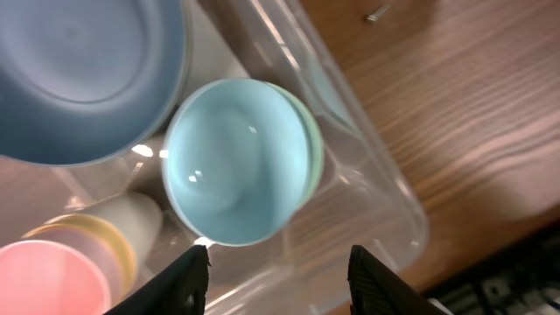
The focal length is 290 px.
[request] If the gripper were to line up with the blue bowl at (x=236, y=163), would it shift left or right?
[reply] My answer: left.
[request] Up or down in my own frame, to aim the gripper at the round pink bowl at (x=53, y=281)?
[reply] Go down.
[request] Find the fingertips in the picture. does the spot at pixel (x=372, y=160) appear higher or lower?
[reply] The spot at pixel (x=372, y=160) is higher in the picture.
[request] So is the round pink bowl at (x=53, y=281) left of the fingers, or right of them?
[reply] For the round pink bowl at (x=53, y=281), it's left.
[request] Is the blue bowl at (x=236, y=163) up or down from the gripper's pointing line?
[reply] Move down.
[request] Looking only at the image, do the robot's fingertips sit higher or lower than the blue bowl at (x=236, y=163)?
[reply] The robot's fingertips are lower in the image.
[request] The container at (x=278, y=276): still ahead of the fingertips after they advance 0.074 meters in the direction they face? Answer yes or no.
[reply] Yes
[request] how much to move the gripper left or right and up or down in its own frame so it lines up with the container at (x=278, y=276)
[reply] Shift 0.003 meters left and 0.188 meters down.
